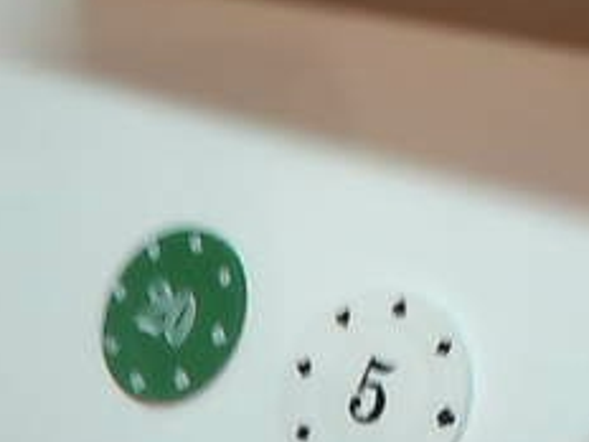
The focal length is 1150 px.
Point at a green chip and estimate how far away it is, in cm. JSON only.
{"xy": [171, 328], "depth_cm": 24.2}
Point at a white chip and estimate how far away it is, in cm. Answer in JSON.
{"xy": [382, 379], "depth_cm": 20.9}
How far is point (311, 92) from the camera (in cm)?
24.2
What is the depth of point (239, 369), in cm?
22.9
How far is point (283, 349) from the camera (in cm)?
22.5
